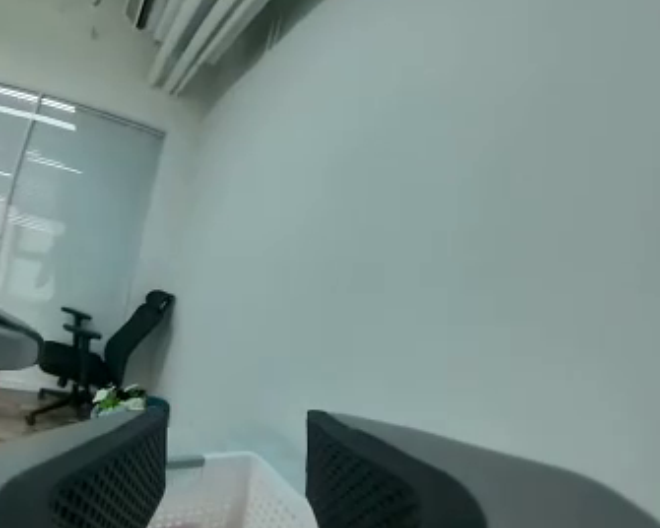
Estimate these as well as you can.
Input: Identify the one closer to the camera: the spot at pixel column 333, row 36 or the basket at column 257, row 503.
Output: The spot at pixel column 333, row 36 and the basket at column 257, row 503 differ in depth, and the closer of them is the basket at column 257, row 503.
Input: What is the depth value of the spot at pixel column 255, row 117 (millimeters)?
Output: The z-distance from the camera to the spot at pixel column 255, row 117 is 1500 mm.
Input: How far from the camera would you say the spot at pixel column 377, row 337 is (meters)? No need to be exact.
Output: The estimated depth of the spot at pixel column 377, row 337 from the camera is 0.76 m.
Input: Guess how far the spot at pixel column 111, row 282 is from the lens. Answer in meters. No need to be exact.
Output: The spot at pixel column 111, row 282 lies at roughly 1.87 m from the camera.
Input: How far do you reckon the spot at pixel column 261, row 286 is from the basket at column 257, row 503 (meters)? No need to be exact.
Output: From the spot at pixel column 261, row 286 to the basket at column 257, row 503 it is 0.84 m.
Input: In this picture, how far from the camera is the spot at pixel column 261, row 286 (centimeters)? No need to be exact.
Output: From the viewpoint of this photo, the spot at pixel column 261, row 286 is 116 cm away.
